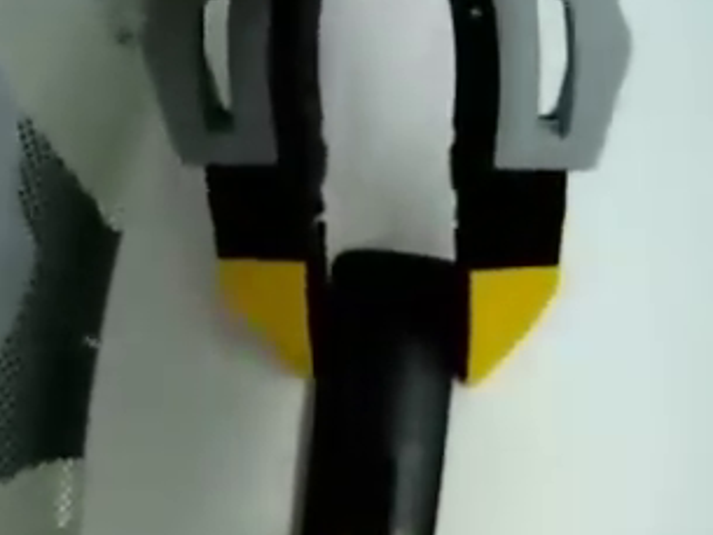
camera to pixel (x=167, y=5) distance pls
Spell it out.
=> seventy-eight millimetres
What distance separates pixel (x=690, y=206) from pixel (x=361, y=40)? Spell it out.
=> one hundred forty-one millimetres
Of pixel (x=644, y=239) and pixel (x=361, y=40), which one is farther from the camera?
=> pixel (x=361, y=40)
Estimate how far from the lens pixel (x=244, y=272) is. Spell it out.
=> one hundred twelve millimetres
I'm wondering how far pixel (x=644, y=239) is from pixel (x=244, y=272). Spell it out.
=> one hundred thirty-three millimetres
